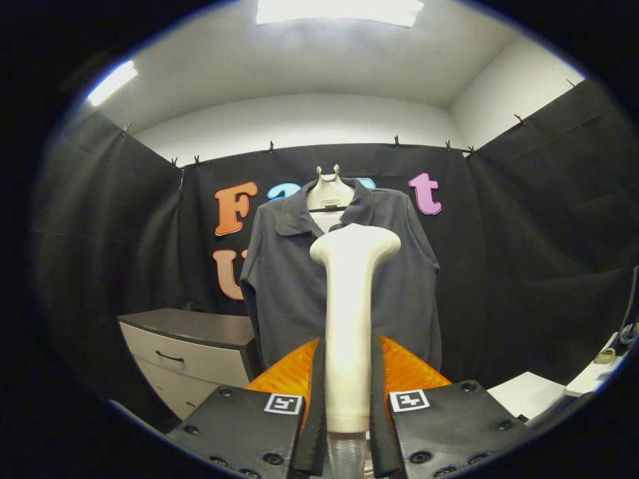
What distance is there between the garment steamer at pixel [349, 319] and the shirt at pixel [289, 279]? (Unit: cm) That's roughly 39.7 centimeters.
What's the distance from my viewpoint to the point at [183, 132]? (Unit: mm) Around 1604 millimeters.
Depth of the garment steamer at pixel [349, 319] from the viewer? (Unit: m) 0.125 meters from the camera.
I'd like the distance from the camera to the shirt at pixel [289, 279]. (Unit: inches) 20.0 inches from the camera.
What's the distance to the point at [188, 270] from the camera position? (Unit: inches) 49.5 inches or so.
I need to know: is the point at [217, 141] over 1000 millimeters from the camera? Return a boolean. True
